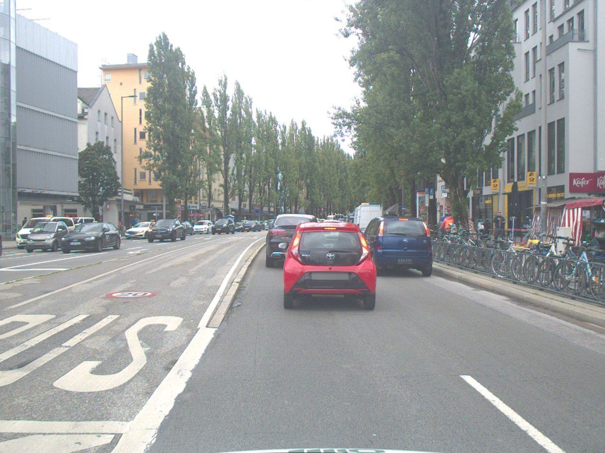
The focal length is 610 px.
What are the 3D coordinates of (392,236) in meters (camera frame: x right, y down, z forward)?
(2.42, 0.26, 16.44)

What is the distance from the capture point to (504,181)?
5232cm

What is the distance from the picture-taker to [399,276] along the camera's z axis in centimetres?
1680

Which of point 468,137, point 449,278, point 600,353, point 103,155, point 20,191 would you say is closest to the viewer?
point 600,353

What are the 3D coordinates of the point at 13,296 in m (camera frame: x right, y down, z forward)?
(-5.50, 1.27, 11.65)

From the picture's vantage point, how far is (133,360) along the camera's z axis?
6.72 meters

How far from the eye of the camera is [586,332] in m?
8.56

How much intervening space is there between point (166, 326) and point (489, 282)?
27.9 ft

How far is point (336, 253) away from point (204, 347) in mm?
3543

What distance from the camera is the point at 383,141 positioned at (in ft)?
146

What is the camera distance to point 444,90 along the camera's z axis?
35221 millimetres

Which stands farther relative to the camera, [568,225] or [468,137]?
[468,137]

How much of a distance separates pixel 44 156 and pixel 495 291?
58.8 metres

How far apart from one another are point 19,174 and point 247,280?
51.3 metres

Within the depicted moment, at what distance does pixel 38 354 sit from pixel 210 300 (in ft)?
15.0

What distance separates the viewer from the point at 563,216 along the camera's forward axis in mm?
24315

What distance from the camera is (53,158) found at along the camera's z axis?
64.5 m

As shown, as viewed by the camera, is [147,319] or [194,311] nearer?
[147,319]

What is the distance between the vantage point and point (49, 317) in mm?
9215

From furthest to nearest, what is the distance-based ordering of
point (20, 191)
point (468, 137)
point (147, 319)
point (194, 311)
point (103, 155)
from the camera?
point (103, 155) → point (20, 191) → point (468, 137) → point (194, 311) → point (147, 319)

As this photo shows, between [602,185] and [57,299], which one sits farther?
[602,185]

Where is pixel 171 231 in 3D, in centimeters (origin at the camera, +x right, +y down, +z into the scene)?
(-925, 36, 4325)

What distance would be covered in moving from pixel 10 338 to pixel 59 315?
176 centimetres
